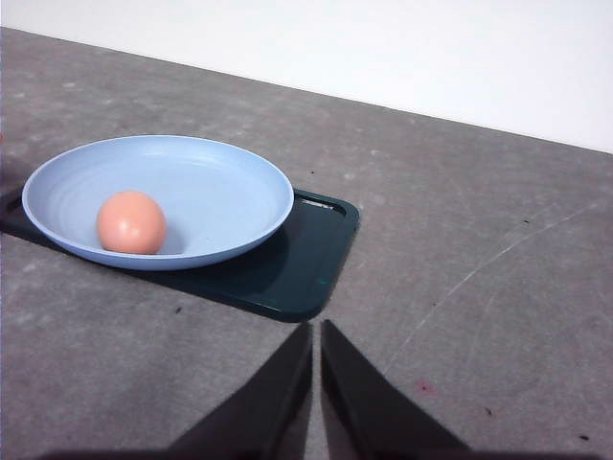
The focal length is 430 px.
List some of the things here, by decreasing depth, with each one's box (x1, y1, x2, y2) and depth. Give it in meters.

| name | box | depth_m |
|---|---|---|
| light blue plate | [22, 135, 293, 270] | 0.381 |
| black tray | [0, 190, 359, 322] | 0.318 |
| orange ball | [97, 191, 166, 254] | 0.279 |

